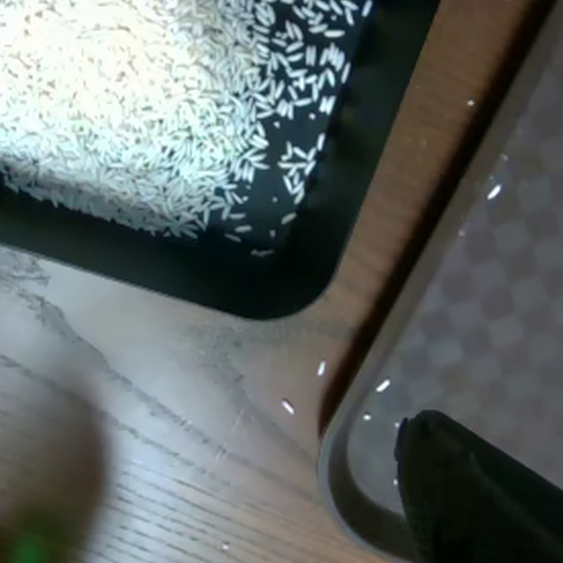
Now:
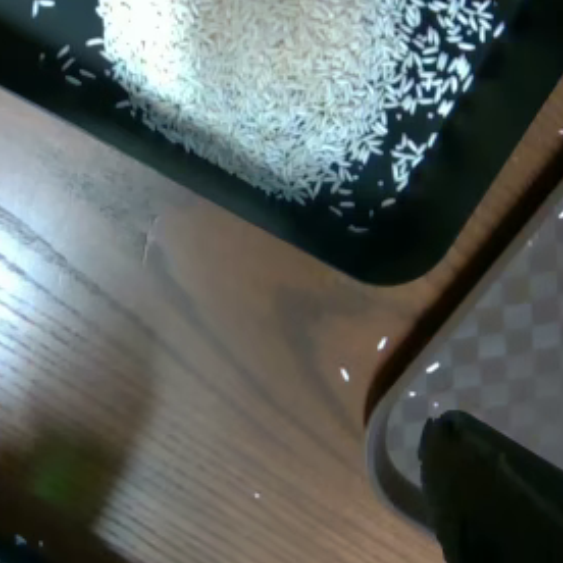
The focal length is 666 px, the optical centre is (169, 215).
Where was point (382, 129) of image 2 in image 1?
[262, 142]
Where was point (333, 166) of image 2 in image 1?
[217, 191]
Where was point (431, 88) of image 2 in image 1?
[305, 87]
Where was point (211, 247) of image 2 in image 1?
[111, 299]
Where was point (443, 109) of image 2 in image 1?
[325, 106]
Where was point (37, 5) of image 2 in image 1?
out of view
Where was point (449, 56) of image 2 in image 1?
[318, 47]
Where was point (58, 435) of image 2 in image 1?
[4, 513]
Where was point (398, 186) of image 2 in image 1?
[295, 199]
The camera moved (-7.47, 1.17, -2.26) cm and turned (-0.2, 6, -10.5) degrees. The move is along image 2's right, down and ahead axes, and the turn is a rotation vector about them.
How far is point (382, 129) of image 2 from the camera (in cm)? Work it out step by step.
In image 1: (262, 142)
Lens distortion: small
Without the rotation = (262, 142) rotated by (0.2, -6, 10.5) degrees = (204, 152)
Disparity in x = 204 − 382 = -178 px
Pixels from centre = 204 − 169 = 35 px
Depth = (focal length × move right − pixels from centre × move ahead) / disparity = (666 × (-7.47) − 35 × (-2.26)) / (-178) = (-4975.02 − (-79.1)) / (-178) = -4895.92 / (-178) = 27.5 cm
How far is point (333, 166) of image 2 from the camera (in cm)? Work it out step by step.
In image 1: (217, 191)
Lens distortion: small
Without the rotation = (217, 191) rotated by (0.2, -6, 10.5) degrees = (151, 192)
Disparity in x = 151 − 333 = -182 px
Pixels from centre = 151 − 169 = -18 px
Depth = (focal length × move right − pixels from centre × move ahead) / disparity = (666 × (-7.47) − (-18) × (-2.26)) / (-182) = (-4975.02 − 40.68) / (-182) = -5015.7 / (-182) = 27.6 cm
